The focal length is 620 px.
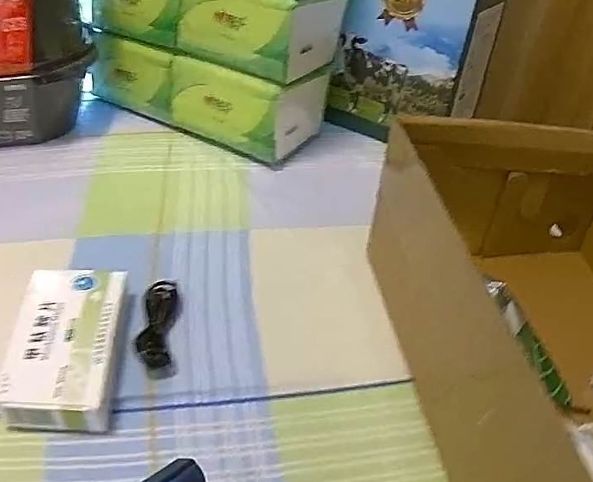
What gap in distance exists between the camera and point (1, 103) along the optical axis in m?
0.565

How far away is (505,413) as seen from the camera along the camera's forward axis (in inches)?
10.70

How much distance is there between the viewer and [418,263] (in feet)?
1.279

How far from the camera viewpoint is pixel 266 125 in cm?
58.2

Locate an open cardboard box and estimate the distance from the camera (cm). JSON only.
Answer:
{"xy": [460, 318], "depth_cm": 32.3}

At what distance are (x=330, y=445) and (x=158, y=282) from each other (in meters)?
0.178

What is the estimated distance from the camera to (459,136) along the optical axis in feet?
1.463

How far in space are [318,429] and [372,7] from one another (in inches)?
16.62

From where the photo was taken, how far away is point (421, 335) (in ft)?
1.280

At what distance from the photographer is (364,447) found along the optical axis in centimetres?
36.9

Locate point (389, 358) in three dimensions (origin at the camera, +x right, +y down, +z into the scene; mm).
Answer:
(64, 83, 429)

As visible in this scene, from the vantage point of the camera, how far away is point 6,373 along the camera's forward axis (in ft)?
1.171

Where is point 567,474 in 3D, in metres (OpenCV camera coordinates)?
(0.107, 0.093, 0.220)

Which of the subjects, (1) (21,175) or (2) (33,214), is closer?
(2) (33,214)

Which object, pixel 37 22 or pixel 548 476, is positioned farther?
pixel 37 22

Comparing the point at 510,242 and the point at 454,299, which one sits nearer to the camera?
the point at 454,299

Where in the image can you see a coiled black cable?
(158,327)

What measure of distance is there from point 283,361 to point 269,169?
24.1 cm

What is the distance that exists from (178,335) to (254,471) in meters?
0.121
